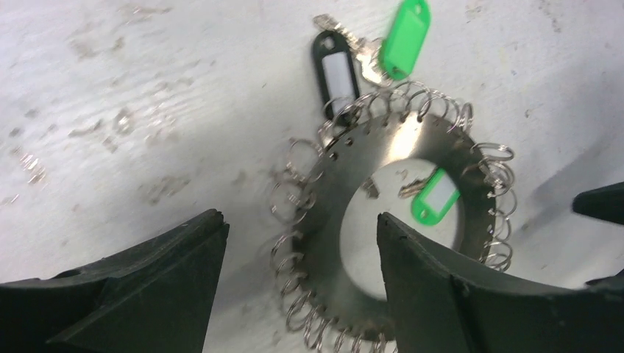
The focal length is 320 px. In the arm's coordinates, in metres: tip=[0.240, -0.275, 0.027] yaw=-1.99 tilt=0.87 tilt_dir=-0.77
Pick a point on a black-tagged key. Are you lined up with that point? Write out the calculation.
Black-tagged key: pixel (335, 69)
Going straight down, the gripper lands at: (287, 210)
Gap right in the picture ~ 0.023 m
Gap up in the picture ~ 0.072 m
Picture right, in the arm's axes = (cos(yaw), sin(yaw)) = (cos(-1.99), sin(-1.99)) = (-0.407, -0.913)
Picture up, in the arm's axes = (-sin(yaw), cos(yaw)) = (0.913, -0.407)
Move = gap right * picture right + gap up * picture up = 0.023 * (-0.407, -0.913) + 0.072 * (0.913, -0.407) = (0.056, -0.050) m
Goal = tip + move = (0.240, -0.275) + (0.056, -0.050) = (0.296, -0.325) m
Length of the move = sqrt(0.056**2 + (-0.050)**2) = 0.075 m
Lined up (within 0.02 m)? 0.075 >= 0.02, so no
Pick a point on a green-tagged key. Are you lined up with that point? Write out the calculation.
Green-tagged key: pixel (405, 30)
Going straight down, the gripper lands at: (287, 210)
Gap right in the picture ~ 0.064 m
Gap up in the picture ~ 0.097 m
Picture right, in the arm's axes = (cos(yaw), sin(yaw)) = (cos(-1.99), sin(-1.99)) = (-0.407, -0.913)
Picture up, in the arm's axes = (-sin(yaw), cos(yaw)) = (0.913, -0.407)
Move = gap right * picture right + gap up * picture up = 0.064 * (-0.407, -0.913) + 0.097 * (0.913, -0.407) = (0.063, -0.098) m
Goal = tip + move = (0.240, -0.275) + (0.063, -0.098) = (0.303, -0.373) m
Length of the move = sqrt(0.063**2 + (-0.098)**2) = 0.117 m
Lined up (within 0.02 m)? 0.117 >= 0.02, so no
